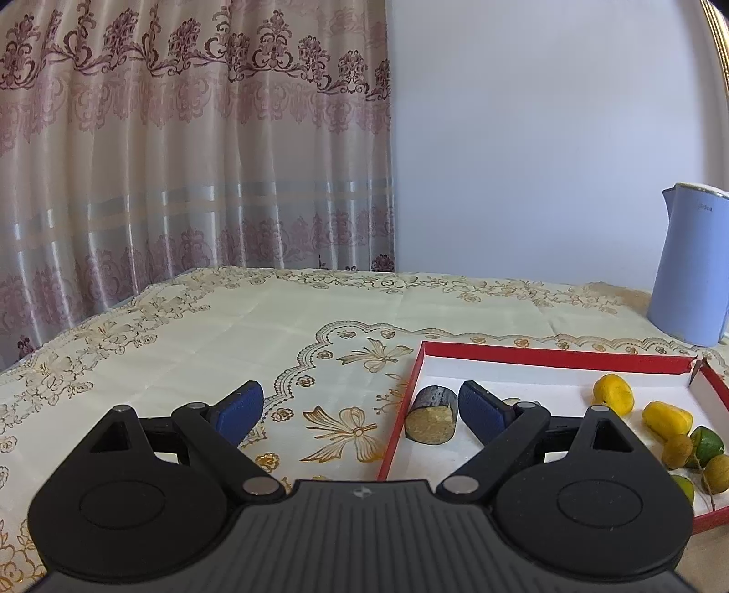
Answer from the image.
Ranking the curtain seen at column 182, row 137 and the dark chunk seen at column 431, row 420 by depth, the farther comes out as the curtain.
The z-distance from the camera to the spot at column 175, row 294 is 535 mm.
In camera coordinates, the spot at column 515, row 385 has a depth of 279 mm.
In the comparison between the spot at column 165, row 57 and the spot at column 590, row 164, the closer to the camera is the spot at column 165, row 57.
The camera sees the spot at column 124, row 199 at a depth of 590 mm.
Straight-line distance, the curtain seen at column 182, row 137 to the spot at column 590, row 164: 1166 mm.
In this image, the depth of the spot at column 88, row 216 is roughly 543 mm.
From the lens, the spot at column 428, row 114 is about 1092 mm away.
